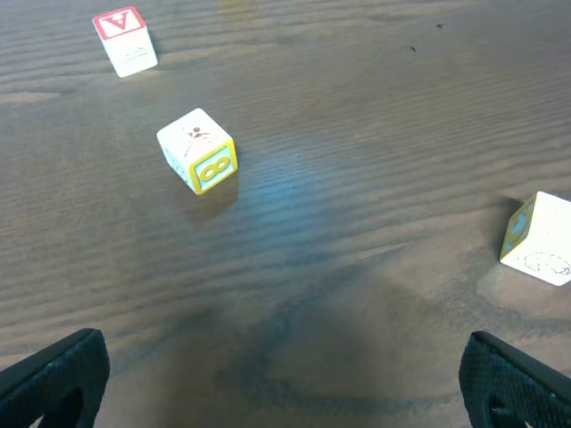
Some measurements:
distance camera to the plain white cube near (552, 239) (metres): 0.176
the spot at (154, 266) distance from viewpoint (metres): 0.203
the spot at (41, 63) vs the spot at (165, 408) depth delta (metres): 0.116
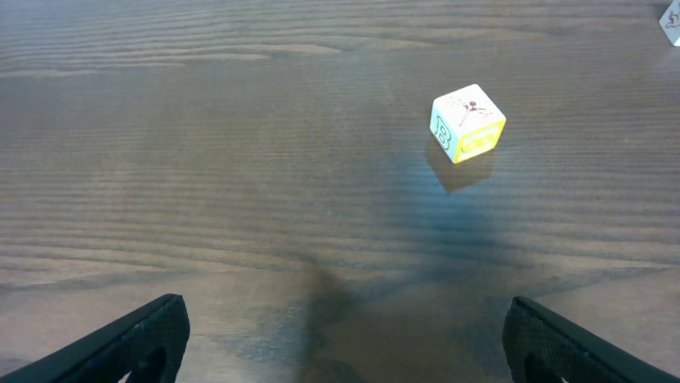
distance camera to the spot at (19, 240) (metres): 0.228
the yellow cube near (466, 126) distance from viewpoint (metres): 0.193
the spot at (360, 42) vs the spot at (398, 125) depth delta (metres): 0.048
